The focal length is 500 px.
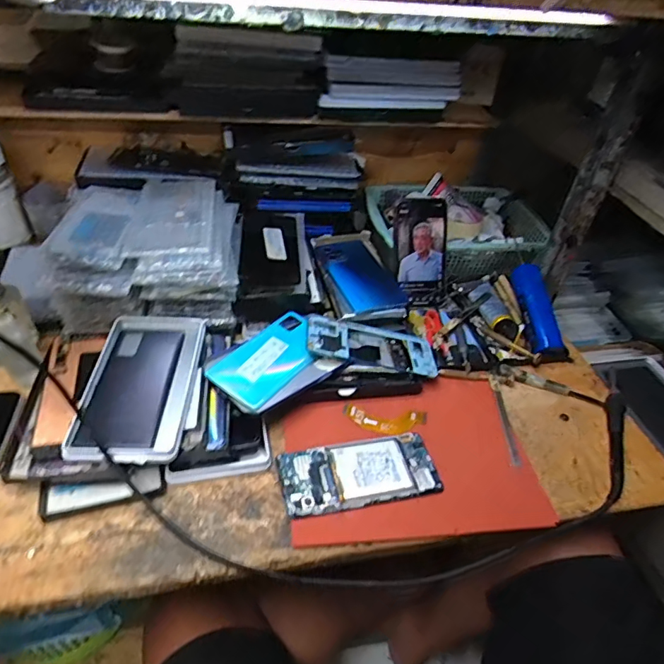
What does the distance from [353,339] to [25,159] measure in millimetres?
524

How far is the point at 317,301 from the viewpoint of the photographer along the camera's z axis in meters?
0.651

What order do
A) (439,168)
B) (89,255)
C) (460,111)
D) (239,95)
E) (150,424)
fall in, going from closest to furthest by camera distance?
(150,424)
(89,255)
(239,95)
(460,111)
(439,168)

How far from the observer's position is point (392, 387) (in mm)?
579

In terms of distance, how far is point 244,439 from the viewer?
49.8 centimetres

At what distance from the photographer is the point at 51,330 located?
607 millimetres

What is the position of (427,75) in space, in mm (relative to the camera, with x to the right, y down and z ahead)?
(119, -321, 630)

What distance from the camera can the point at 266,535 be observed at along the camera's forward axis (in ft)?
1.478

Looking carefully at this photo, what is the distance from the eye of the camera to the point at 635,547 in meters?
0.606

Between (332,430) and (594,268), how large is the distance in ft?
2.063

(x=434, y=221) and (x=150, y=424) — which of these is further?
(x=434, y=221)

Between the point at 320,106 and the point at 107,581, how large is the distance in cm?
57.9

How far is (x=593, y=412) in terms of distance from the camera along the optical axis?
577 mm

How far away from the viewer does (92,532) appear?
1.423 ft

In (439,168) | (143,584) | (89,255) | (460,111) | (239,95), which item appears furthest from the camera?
(439,168)

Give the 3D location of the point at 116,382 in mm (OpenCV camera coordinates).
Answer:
(-221, 52, 512)

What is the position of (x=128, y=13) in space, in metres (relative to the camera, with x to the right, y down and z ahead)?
(-0.161, -0.252, 0.395)

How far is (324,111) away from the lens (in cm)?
65.7

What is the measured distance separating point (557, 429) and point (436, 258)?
26.9cm

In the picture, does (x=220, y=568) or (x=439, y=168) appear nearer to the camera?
(x=220, y=568)

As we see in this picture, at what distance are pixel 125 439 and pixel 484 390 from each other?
392 mm

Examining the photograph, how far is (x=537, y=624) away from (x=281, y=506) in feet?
1.480

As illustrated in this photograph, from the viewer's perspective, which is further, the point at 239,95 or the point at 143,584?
the point at 239,95
